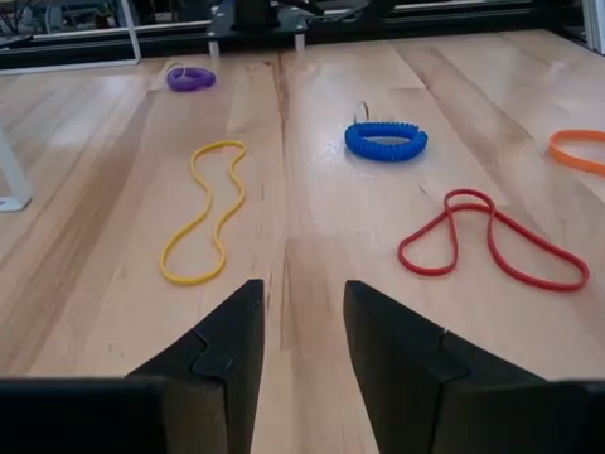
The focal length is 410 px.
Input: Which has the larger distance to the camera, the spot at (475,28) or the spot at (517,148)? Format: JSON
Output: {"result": "spot at (475,28)"}
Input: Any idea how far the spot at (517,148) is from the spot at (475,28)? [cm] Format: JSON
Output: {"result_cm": 30.3}
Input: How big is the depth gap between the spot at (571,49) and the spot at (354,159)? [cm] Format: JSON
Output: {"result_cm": 16.9}
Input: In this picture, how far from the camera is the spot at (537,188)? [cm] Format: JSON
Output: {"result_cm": 26.1}
